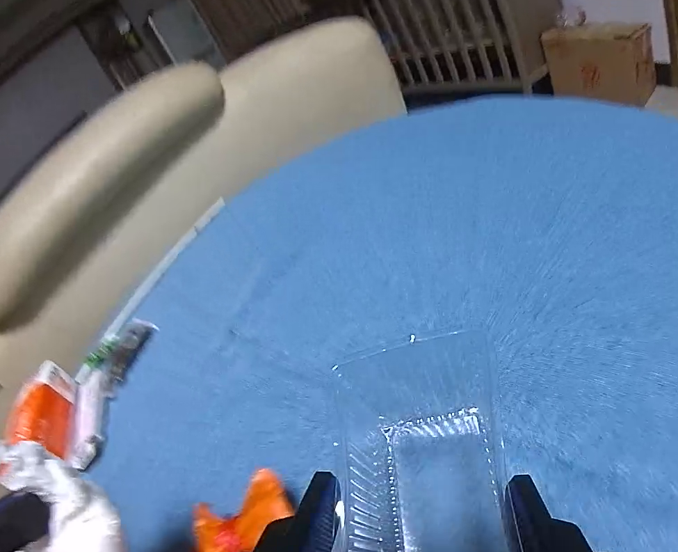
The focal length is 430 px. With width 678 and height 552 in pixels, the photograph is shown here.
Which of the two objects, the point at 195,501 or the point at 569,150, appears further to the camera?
the point at 569,150

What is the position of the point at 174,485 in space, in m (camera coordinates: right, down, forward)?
(-0.115, 0.130, 0.245)

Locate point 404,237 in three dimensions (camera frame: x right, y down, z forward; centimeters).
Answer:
(4.9, -3.0, 32.3)

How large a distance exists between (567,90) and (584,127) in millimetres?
1762

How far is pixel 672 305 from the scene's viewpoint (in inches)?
6.79

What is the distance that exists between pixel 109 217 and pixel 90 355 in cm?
22.8

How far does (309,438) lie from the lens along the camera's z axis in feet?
0.724

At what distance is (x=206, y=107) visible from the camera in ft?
2.063

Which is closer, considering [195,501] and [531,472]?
[531,472]

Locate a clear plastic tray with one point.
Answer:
(425, 470)

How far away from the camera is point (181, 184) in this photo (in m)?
0.632

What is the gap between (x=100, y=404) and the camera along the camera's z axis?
37.4 cm

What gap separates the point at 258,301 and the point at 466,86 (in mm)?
1933

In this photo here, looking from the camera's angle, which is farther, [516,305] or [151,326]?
[151,326]

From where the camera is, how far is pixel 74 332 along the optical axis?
561 mm

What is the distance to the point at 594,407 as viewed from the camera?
0.514ft

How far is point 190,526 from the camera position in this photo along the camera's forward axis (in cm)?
21.3

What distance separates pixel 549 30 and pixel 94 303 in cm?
209.6
